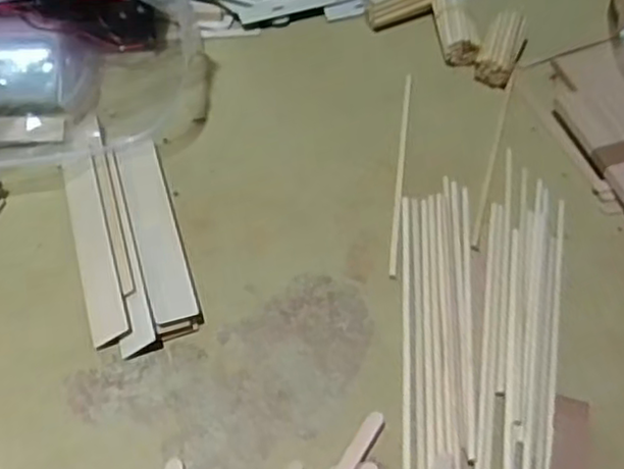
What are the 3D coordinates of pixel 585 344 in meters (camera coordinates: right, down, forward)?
(0.166, 0.066, 0.419)

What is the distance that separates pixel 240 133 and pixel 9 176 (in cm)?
16.4

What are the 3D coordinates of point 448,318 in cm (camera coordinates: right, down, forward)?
(8.4, 5.2, 43.3)

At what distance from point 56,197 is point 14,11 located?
16.6 centimetres

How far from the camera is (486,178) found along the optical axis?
0.505 metres

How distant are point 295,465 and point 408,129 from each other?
0.891 feet

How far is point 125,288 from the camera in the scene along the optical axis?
1.432 feet

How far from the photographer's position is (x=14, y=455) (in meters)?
0.386

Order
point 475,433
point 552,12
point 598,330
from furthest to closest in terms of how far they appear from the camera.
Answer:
point 552,12
point 598,330
point 475,433

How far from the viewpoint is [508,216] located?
485mm

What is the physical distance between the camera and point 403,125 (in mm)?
540

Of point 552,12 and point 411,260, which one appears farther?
point 552,12

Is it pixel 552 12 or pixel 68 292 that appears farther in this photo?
pixel 552 12

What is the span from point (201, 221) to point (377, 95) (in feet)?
0.583

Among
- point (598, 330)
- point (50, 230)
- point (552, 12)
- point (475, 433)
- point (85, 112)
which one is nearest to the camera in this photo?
point (475, 433)

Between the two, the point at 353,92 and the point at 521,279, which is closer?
the point at 521,279

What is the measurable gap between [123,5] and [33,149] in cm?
13.5

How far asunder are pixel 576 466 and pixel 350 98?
0.314 metres

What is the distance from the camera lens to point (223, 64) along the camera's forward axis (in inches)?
23.03

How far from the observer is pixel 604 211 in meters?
0.486

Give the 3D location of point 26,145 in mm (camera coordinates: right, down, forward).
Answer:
(-206, -65, 518)

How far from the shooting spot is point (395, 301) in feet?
1.455

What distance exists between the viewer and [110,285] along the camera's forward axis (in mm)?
439
